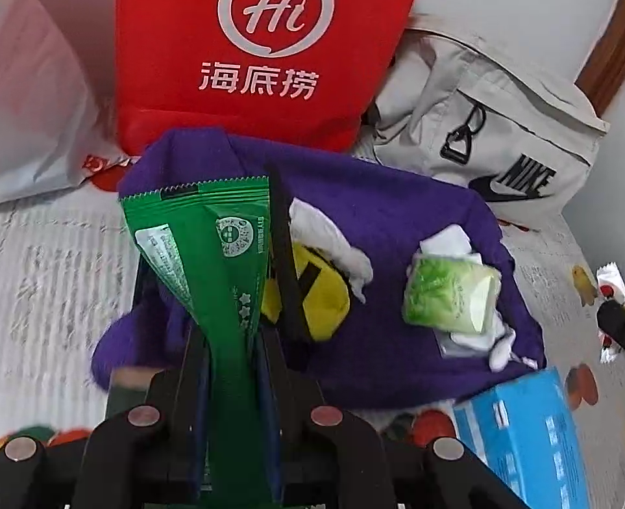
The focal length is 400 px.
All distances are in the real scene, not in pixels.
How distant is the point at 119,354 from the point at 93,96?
0.213m

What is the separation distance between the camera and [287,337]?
0.769 feet

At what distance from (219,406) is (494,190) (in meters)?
0.393

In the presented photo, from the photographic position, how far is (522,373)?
0.964ft

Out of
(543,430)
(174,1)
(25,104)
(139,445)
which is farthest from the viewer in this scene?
(543,430)

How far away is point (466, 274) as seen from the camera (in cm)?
29.9

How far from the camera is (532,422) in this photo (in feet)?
0.793

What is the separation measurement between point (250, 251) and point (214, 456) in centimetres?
6.6

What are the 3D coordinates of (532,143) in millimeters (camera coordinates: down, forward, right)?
(-114, 379, 247)

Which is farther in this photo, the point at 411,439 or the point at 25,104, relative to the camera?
the point at 411,439

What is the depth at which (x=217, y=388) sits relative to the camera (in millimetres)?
111

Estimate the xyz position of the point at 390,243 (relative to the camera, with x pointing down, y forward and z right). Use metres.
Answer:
(-0.010, 0.363, 0.072)

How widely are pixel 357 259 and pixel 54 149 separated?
247 millimetres

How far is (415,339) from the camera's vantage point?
0.309 m

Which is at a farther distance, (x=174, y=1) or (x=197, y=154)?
(x=197, y=154)

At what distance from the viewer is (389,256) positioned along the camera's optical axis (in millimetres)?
354

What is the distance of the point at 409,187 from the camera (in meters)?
0.389

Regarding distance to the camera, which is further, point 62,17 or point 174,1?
point 62,17

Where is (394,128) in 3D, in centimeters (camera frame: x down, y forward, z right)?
(-13.1, 40.4, 9.1)

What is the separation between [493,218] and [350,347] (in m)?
0.233

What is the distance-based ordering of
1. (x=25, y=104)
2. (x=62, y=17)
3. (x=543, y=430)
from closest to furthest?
(x=25, y=104) → (x=543, y=430) → (x=62, y=17)

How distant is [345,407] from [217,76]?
0.858 feet

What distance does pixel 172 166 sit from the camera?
0.295 metres
